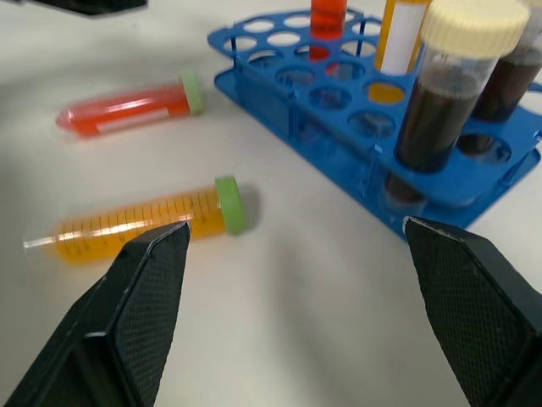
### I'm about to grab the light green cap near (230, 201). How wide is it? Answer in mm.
12 millimetres

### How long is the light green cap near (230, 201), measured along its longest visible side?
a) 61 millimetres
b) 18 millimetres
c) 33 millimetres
c)

